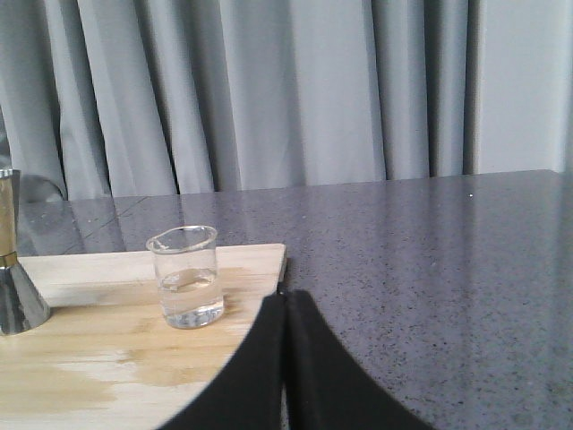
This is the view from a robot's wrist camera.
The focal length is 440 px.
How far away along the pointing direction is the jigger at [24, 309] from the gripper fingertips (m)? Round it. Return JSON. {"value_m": 0.18}
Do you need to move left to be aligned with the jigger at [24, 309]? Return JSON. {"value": true}
